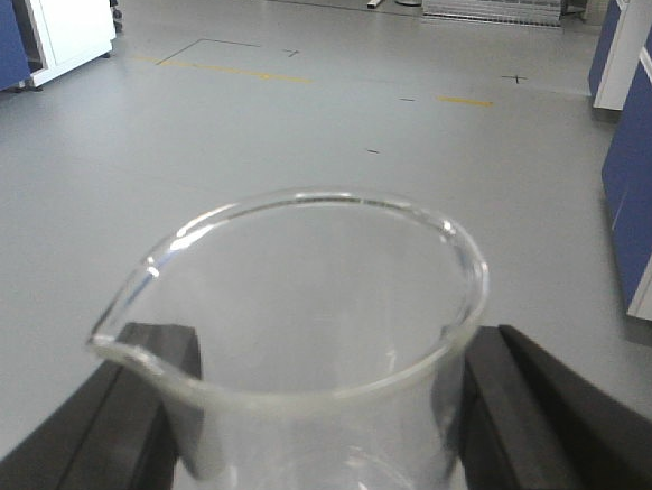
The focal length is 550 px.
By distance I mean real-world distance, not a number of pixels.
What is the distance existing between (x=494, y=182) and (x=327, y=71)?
1390mm

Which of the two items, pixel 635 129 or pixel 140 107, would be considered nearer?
pixel 635 129

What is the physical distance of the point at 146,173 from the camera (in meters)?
2.141

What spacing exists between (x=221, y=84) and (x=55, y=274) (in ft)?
5.208

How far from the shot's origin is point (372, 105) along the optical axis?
2729mm

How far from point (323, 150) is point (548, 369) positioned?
2253 mm

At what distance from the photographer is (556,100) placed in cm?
281.9

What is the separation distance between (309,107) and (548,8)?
2.272 m

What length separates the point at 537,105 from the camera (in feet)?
9.059

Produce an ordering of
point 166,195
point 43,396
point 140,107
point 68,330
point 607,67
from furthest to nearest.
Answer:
point 140,107, point 607,67, point 166,195, point 68,330, point 43,396

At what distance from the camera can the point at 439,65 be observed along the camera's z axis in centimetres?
322.8

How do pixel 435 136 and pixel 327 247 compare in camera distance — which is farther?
pixel 435 136

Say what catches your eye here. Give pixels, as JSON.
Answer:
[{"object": "beaker", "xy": [301, 338]}]

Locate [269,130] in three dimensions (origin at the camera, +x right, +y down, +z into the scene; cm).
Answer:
(-25.5, -51.7, 246.9)

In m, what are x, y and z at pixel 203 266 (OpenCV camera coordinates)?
(-0.067, 0.012, 0.303)

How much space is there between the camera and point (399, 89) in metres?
2.918

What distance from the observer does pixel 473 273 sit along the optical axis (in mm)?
255

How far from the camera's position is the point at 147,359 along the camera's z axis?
4.40 inches
